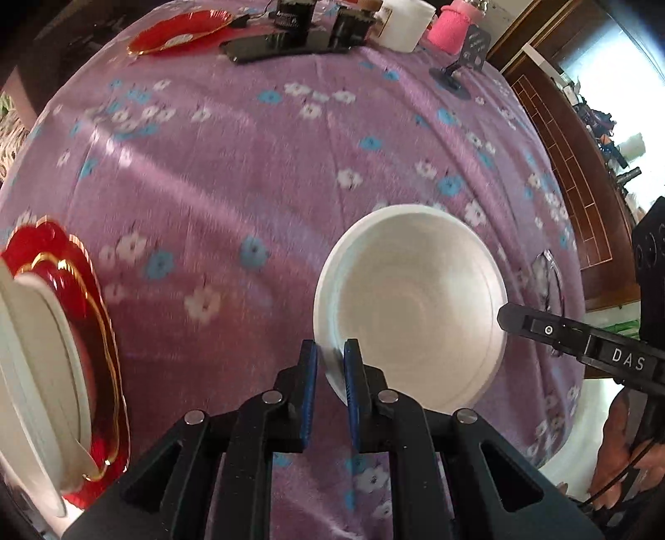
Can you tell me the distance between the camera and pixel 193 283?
0.494ft

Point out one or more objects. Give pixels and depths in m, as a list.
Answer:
- round white foam bowl [412, 299]: 0.171 m
- purple floral tablecloth [249, 175]: 0.177 m

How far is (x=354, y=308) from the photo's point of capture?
156mm

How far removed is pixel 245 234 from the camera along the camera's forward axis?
6.55 inches

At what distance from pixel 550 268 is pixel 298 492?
0.375m

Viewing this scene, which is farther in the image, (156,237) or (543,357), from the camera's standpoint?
(543,357)

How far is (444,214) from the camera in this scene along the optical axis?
0.147 m

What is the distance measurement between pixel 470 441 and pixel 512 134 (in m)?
0.465

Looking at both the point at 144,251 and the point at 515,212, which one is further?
the point at 515,212

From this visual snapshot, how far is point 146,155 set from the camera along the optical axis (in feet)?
0.515

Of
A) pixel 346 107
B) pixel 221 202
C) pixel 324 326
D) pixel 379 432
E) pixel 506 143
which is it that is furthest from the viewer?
pixel 506 143

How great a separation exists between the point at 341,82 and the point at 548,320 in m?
0.299

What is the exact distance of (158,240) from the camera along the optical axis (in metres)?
0.150

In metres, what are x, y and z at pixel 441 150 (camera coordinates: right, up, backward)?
(0.118, 0.141, -0.234)

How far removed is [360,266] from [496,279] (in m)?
0.096

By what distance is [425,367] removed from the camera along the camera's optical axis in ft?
0.524

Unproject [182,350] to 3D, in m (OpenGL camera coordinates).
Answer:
(-0.096, -0.046, -0.139)

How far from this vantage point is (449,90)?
28.6 centimetres
